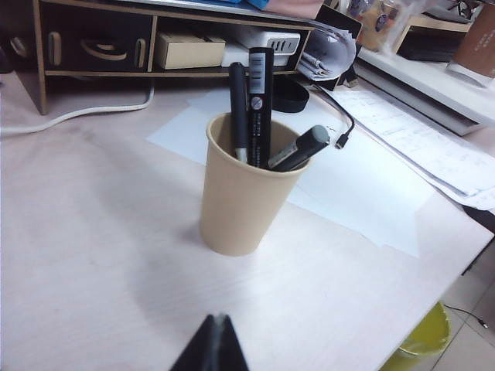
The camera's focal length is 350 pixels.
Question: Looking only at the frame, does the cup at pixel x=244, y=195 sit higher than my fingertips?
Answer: yes

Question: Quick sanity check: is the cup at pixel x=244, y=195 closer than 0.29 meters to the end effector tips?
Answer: yes

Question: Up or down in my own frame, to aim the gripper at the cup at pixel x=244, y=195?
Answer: down

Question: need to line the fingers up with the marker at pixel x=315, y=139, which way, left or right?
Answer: right

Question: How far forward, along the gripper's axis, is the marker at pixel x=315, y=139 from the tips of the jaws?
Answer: 0.123 meters

